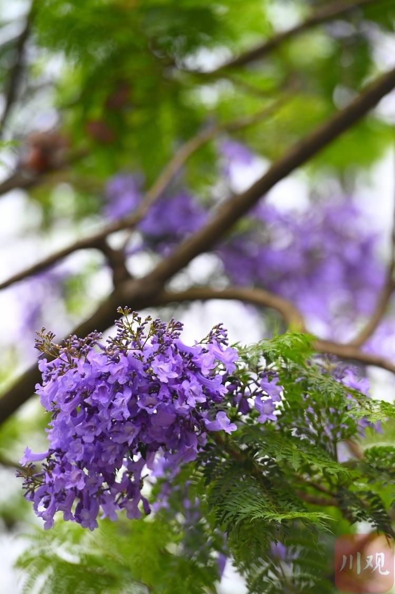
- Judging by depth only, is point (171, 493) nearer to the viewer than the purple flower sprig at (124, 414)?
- no
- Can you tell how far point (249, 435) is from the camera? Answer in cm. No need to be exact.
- Roughly 124 centimeters.
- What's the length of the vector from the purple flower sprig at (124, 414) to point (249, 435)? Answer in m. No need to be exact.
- About 0.15 meters.
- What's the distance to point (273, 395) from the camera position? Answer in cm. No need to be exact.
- The camera is 125 centimeters from point (273, 395).
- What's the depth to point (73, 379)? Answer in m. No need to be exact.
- Depth: 1.19 meters.
